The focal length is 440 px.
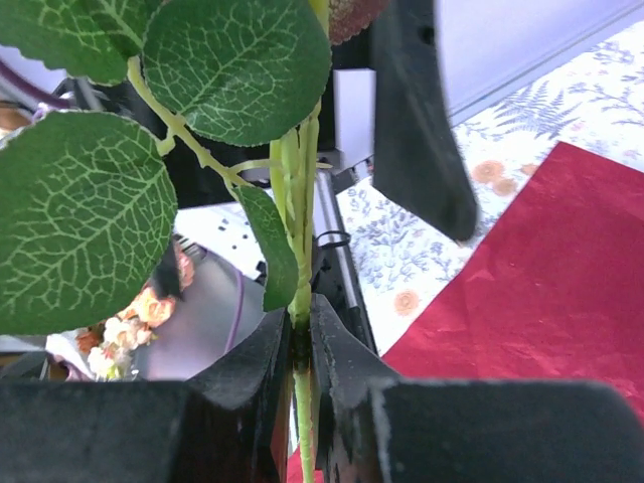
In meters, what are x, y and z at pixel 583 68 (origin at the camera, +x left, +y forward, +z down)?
(-0.369, 0.629, -0.244)

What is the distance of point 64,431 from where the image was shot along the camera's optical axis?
0.098 feet

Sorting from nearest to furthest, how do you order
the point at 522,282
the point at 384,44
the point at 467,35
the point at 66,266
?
the point at 66,266
the point at 384,44
the point at 522,282
the point at 467,35

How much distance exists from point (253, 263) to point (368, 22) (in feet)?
1.231

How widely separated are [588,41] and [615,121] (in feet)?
0.604

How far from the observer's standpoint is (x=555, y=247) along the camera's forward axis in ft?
1.620

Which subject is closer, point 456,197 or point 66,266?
point 66,266

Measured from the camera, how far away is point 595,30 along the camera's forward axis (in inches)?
26.58

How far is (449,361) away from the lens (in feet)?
1.645

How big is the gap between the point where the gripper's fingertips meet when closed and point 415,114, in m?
0.075

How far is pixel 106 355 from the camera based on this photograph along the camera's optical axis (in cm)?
79.4

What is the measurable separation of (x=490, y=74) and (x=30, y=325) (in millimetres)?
805

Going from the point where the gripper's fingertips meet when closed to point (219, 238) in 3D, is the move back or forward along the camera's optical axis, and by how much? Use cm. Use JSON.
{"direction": "forward", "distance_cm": 36.6}

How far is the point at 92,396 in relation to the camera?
3.2 cm

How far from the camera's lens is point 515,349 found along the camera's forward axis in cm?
46.7

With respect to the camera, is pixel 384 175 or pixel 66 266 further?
pixel 384 175

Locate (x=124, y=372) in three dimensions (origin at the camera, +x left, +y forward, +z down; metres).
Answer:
(0.373, 0.799, 0.248)

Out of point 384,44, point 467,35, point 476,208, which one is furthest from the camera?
point 467,35

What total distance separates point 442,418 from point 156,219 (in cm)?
8.5

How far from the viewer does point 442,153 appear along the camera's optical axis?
142 millimetres

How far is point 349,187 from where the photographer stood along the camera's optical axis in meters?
0.758

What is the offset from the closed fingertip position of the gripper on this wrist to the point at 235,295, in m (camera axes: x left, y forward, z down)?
(0.145, 0.611, 0.075)

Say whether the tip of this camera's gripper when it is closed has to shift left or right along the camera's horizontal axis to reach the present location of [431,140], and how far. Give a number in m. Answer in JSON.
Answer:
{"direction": "right", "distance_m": 0.043}

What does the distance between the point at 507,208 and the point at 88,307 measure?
53.1 cm

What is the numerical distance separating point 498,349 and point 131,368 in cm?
65.6

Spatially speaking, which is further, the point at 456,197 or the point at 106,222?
the point at 456,197

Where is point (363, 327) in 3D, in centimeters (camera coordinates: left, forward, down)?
(-5.6, 58.8, 11.6)
